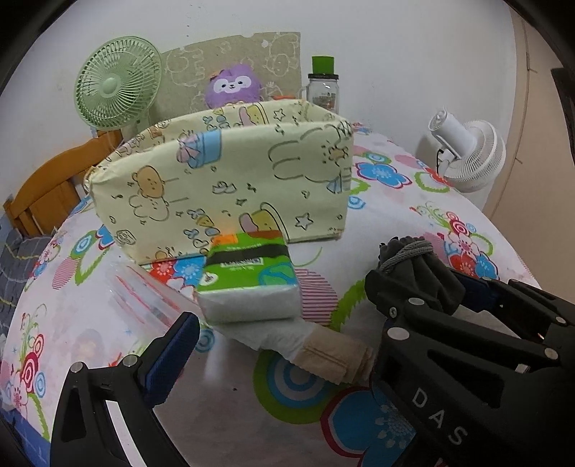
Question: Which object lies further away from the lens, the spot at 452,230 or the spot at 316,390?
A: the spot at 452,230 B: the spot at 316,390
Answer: A

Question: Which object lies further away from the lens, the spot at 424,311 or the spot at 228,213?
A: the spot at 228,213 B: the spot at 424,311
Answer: A

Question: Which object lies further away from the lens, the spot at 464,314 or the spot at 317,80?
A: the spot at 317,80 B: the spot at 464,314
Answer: A

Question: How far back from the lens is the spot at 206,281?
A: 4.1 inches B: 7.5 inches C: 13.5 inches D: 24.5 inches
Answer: A

